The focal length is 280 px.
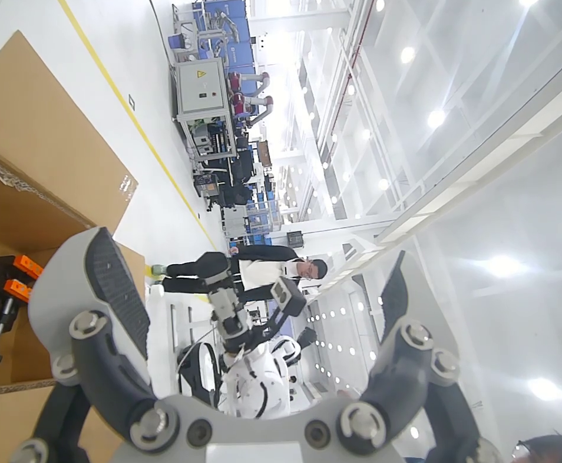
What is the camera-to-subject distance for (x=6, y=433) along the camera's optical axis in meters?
0.219

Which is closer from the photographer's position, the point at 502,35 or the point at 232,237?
the point at 502,35

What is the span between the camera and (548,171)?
2897 millimetres

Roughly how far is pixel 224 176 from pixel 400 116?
3.350m

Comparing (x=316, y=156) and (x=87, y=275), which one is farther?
(x=316, y=156)

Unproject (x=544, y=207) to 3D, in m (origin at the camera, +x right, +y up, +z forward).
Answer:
(2.775, 0.248, 2.951)

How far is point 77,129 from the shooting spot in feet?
1.198

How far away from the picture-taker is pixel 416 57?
4618mm

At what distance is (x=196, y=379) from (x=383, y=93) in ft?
18.444

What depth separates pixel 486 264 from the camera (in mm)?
3720

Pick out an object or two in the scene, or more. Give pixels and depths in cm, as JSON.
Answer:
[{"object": "vise", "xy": [3, 304], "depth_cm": 33.7}]

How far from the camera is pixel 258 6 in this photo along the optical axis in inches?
240.26

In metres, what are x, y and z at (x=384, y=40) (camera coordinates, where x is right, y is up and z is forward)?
(1.962, 3.592, 5.352)

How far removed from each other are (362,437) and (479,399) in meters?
5.071

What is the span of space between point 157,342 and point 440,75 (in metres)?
5.042

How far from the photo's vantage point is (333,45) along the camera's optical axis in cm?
630.9

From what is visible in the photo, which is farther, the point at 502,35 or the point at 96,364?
the point at 502,35

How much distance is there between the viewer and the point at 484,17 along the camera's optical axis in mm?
3346
